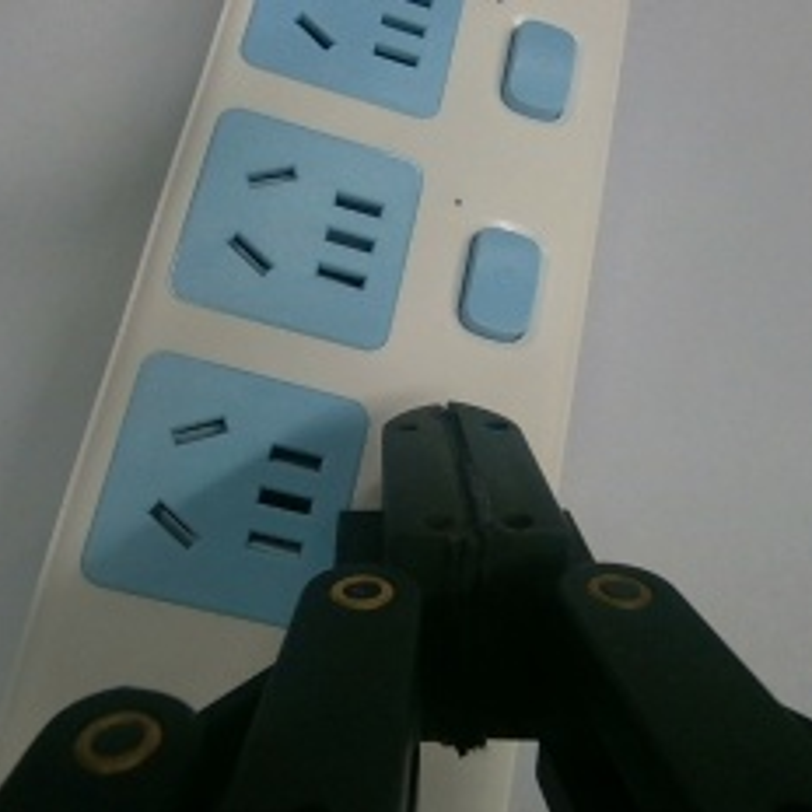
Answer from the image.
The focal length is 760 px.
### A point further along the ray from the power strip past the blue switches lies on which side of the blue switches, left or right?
Right.

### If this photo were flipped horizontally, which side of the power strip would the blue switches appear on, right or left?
Left.

